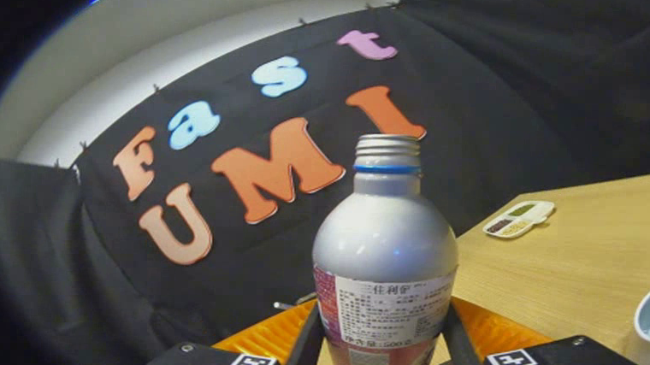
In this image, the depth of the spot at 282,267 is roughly 33.8 inches.
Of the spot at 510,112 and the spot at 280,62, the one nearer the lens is the spot at 510,112.
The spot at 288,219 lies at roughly 34.7 inches from the camera.
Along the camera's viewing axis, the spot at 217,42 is 48.3 inches out.
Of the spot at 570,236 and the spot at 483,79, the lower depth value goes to the spot at 570,236.
